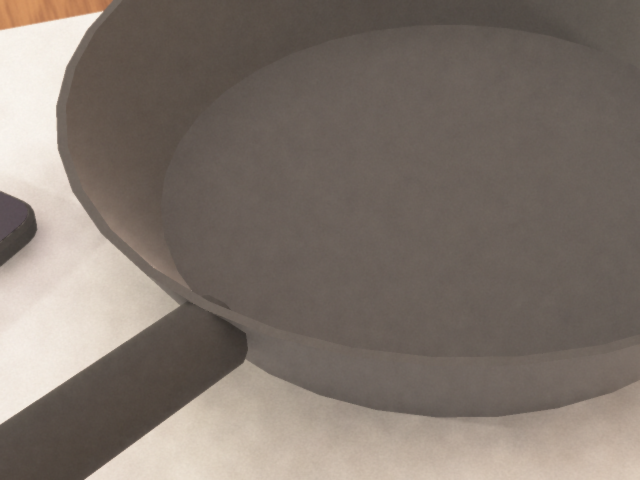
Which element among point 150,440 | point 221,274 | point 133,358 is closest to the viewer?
point 133,358

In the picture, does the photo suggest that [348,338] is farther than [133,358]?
Yes

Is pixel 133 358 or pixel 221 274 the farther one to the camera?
pixel 221 274

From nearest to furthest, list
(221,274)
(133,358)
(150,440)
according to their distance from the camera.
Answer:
(133,358) < (150,440) < (221,274)

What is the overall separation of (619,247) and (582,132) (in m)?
0.06

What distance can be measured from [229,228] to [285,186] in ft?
0.09

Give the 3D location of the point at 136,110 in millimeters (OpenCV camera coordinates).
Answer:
(-59, -42, 483)

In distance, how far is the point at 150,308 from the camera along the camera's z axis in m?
0.44

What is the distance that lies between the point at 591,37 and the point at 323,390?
193 millimetres

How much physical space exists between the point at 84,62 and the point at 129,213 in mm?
55

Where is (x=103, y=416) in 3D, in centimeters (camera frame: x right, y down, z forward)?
(-5.0, 4.1, 34.5)

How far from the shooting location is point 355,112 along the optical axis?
0.51 m

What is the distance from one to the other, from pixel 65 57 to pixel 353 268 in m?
0.16

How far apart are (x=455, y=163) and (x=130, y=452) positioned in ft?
0.49

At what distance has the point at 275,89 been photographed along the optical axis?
51.9 centimetres

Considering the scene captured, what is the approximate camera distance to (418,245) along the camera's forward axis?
17.92 inches

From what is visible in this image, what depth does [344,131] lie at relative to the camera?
19.68 inches

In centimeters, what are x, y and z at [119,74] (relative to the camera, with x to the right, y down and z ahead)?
(-6.5, -5.3, 48.1)

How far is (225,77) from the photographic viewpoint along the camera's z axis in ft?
1.71

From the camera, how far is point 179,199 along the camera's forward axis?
476 mm

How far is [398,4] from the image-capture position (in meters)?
0.54

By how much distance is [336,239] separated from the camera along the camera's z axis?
45.9 cm

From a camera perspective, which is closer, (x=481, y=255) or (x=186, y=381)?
(x=186, y=381)
